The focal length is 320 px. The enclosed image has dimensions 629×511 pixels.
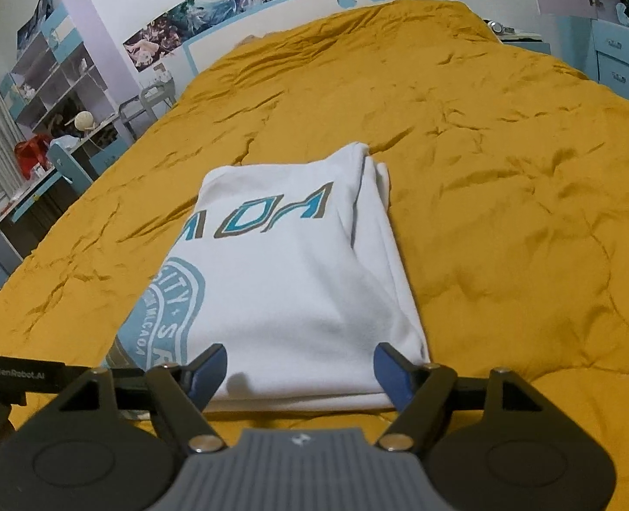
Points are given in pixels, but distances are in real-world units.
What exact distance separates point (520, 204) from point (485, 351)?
5.82 inches

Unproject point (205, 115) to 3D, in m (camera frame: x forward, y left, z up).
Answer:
(1.128, 0.410, 0.543)

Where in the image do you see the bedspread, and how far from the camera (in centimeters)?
[501,176], 28.3 centimeters

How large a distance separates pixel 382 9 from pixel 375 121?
1.388 m

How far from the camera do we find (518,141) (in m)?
0.323

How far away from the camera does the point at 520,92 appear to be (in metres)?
0.442

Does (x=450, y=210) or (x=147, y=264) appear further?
(x=147, y=264)

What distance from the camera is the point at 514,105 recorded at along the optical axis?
0.410 meters

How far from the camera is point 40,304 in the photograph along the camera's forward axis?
0.462 m

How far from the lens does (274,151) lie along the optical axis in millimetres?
535

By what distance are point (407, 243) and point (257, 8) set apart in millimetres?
2124

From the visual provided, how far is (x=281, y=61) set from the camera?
1.438 meters

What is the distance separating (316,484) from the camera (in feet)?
0.153

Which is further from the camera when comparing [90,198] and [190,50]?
[190,50]

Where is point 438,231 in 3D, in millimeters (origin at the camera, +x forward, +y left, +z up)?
(250, -100, 20)

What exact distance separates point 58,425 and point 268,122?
730mm

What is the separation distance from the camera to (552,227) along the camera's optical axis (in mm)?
201

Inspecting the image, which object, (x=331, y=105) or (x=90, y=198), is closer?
(x=331, y=105)
